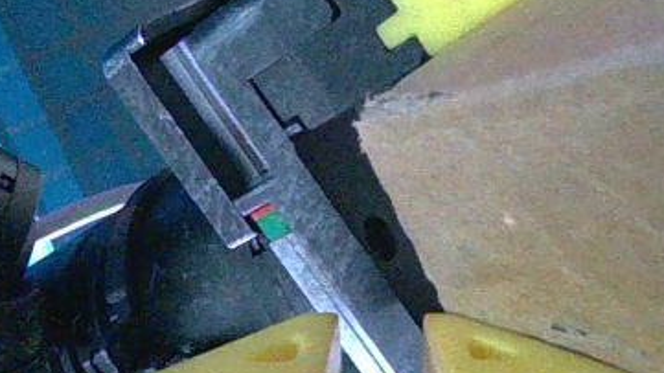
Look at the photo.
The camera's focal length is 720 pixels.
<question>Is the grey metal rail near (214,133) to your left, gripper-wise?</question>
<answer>Yep.</answer>
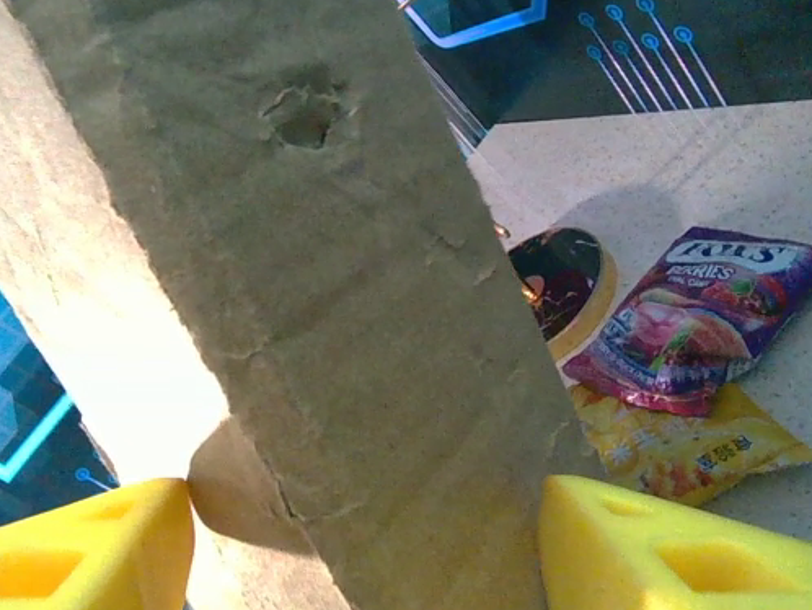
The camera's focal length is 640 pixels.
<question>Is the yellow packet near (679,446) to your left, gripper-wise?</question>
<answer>Nope.</answer>
